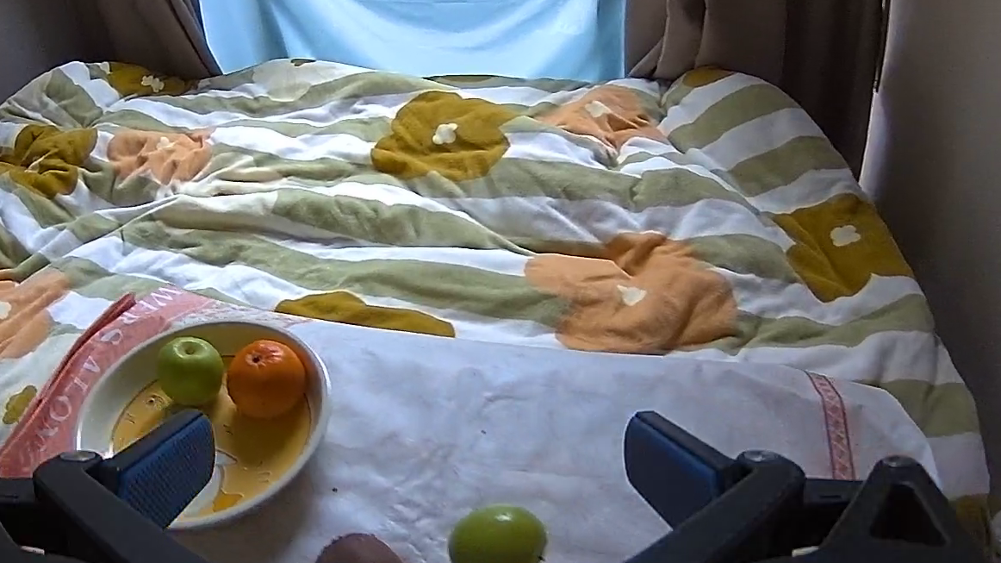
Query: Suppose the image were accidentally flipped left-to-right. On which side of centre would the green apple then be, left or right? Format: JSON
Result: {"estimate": "right"}
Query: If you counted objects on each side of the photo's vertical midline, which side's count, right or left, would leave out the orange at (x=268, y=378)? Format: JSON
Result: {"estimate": "right"}
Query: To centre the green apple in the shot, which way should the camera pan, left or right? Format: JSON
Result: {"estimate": "left"}
